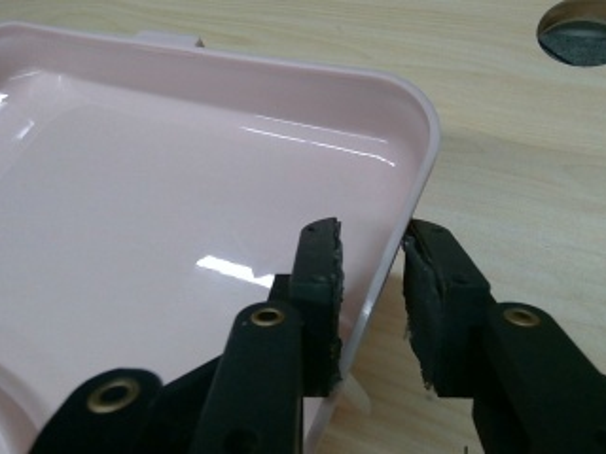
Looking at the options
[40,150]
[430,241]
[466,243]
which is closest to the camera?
[430,241]

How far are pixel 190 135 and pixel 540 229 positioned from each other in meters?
0.166

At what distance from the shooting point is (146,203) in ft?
0.613

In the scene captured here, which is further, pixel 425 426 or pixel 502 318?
pixel 425 426

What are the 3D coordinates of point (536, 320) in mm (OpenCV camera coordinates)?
(40, 16, 67)

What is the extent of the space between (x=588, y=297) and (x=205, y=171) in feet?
0.569

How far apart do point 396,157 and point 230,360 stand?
120 mm

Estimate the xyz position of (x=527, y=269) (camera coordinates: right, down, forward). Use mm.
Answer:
(101, 19, 177)

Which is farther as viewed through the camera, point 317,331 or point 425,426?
point 425,426

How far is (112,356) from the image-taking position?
0.532ft

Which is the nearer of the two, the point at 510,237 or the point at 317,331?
the point at 317,331

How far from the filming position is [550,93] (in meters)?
0.201

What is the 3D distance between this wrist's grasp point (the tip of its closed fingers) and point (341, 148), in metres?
0.070

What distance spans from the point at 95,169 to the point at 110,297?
0.209 ft

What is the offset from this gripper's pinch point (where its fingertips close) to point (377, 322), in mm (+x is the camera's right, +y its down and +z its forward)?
(17, 36, 79)

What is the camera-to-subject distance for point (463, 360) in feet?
0.242

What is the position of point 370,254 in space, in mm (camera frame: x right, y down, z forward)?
(24, 10, 145)

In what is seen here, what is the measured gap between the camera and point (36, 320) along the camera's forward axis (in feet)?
0.584

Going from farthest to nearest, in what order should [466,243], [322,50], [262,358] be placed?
1. [322,50]
2. [466,243]
3. [262,358]

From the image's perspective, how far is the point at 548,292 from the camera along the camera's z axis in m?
0.170

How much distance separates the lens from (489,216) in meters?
0.190

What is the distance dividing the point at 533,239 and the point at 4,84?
0.269m

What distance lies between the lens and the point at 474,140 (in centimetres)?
20.6

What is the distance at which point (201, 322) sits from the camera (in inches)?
6.32

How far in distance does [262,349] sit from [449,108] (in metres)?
0.194

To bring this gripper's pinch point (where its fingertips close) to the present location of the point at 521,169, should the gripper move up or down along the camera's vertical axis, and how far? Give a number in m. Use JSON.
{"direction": "up", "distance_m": 0.037}

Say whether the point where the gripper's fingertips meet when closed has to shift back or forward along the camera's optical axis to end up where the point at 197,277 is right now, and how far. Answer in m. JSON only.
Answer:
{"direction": "forward", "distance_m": 0.058}
